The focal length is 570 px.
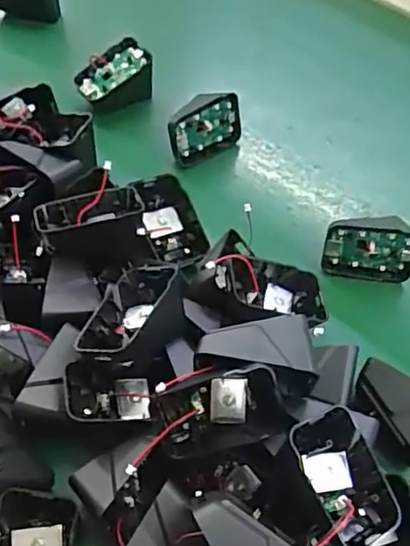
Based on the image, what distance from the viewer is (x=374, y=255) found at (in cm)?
43.9

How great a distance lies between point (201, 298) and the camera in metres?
0.38

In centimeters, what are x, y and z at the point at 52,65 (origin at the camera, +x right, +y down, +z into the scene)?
(-15.5, -20.5, 65.8)

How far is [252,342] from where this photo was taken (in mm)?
304

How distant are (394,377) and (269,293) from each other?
0.10 meters

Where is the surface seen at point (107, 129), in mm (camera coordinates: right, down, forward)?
(-88, -125, 570)

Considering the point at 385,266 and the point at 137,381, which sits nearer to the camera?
the point at 137,381

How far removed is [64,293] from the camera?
1.275ft

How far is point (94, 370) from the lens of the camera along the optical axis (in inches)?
13.41

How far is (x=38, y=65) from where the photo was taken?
2.165ft

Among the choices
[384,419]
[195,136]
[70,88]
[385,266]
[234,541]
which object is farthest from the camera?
[70,88]

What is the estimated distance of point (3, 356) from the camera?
1.219 feet

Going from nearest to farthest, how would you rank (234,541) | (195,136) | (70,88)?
(234,541)
(195,136)
(70,88)

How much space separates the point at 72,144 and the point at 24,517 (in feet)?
0.96

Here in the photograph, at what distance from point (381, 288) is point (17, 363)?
0.28 meters

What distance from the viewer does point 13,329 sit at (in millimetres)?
355

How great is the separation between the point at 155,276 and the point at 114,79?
0.903 feet

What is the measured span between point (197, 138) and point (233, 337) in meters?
0.27

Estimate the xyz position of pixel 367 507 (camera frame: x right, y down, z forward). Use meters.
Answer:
(0.084, 0.121, 0.272)

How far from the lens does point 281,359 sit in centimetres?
29.7

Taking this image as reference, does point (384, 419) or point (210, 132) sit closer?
point (384, 419)

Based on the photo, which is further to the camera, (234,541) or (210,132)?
(210,132)

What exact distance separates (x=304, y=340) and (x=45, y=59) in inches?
19.11
